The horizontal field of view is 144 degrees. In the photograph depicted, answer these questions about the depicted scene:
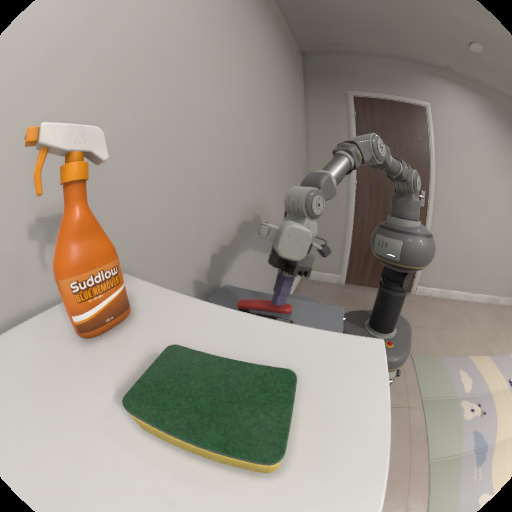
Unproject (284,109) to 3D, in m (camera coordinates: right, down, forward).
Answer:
(0.188, -0.967, 1.096)

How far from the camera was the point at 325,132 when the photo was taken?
167.3 cm

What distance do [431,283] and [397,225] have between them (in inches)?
64.60

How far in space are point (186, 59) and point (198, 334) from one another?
2.101 ft

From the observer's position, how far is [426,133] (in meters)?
1.230

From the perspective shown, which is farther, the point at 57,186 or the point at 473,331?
the point at 473,331

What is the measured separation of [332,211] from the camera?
1895mm

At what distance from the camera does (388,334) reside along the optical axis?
0.855 metres

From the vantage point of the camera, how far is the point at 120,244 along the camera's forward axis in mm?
335

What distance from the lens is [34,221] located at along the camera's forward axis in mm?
169

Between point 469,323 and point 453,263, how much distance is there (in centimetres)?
67.4

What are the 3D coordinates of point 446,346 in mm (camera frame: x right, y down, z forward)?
(1427, 678, 939)

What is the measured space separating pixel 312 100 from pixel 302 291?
6.433ft

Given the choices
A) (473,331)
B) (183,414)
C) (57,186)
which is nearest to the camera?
(183,414)

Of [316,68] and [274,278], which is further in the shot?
[316,68]

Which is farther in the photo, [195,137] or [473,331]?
[473,331]

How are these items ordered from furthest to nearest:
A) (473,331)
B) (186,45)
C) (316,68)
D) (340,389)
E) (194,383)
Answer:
(316,68) → (473,331) → (186,45) → (340,389) → (194,383)

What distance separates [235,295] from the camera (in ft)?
2.061

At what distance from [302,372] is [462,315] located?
2325 mm

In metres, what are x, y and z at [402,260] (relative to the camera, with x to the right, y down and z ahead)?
(0.592, 0.018, 0.678)

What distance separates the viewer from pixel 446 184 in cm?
129.2

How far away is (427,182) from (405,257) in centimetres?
147.5

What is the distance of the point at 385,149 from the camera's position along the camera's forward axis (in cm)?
47.5
